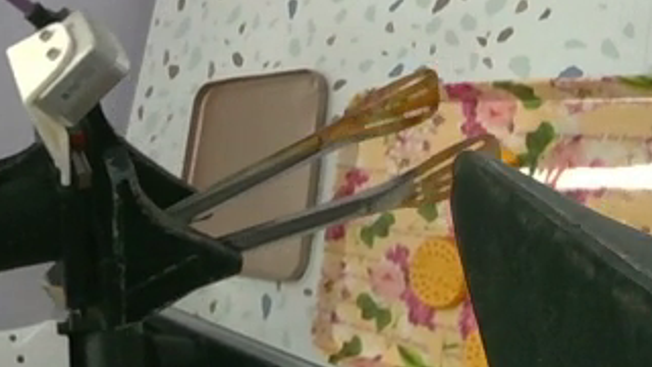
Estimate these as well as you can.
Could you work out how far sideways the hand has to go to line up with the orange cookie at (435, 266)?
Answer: From here, 14.5 cm to the right.
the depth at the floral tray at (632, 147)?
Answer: Approximately 47.7 cm.
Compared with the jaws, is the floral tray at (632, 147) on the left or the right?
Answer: Right, I think.
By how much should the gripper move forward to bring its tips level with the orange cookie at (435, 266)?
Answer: Roughly 16.9 cm ahead of the tips.
